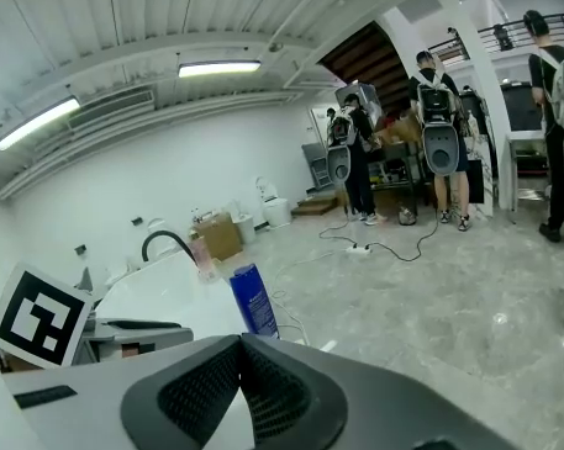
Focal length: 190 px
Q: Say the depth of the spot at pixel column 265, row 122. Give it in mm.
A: 3725
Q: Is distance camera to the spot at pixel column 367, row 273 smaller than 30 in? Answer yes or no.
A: no
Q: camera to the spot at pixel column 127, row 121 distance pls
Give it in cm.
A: 196.8
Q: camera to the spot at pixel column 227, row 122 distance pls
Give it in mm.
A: 3278
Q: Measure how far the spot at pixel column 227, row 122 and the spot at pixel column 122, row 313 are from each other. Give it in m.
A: 3.524
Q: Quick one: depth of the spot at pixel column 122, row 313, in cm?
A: 88.9
